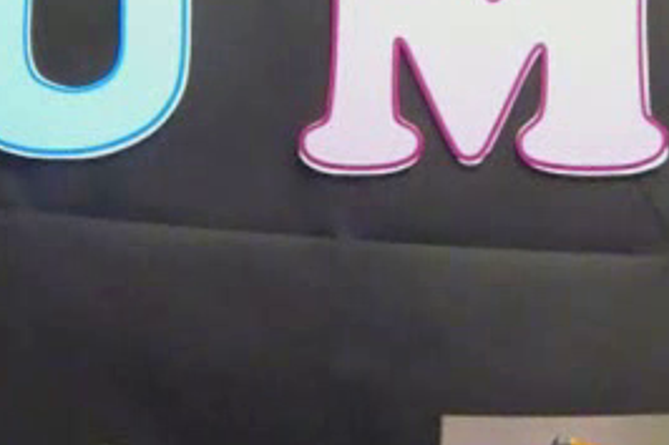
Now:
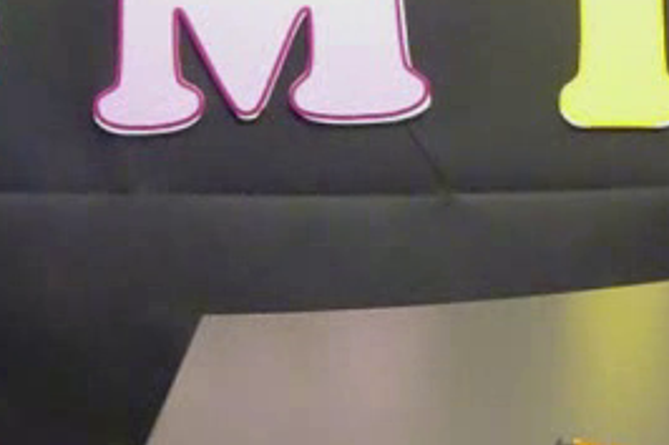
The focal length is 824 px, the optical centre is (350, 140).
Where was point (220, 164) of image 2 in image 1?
[433, 211]
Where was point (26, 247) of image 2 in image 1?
[214, 288]
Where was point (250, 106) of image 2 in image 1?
[473, 150]
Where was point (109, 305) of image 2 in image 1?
[301, 354]
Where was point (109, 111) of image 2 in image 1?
[317, 147]
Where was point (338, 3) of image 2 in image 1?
[576, 41]
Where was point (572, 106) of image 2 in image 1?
out of view
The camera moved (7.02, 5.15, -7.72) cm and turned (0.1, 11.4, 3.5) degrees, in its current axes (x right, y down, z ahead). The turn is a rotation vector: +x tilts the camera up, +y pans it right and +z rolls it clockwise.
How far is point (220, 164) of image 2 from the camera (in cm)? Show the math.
Match in image 1: (433, 211)
Lens distortion: too large to triangulate
Depth by eye ~ 87.9 cm
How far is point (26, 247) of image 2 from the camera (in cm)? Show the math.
Match in image 1: (214, 288)
Lens distortion: too large to triangulate
Depth by eye ~ 84.8 cm
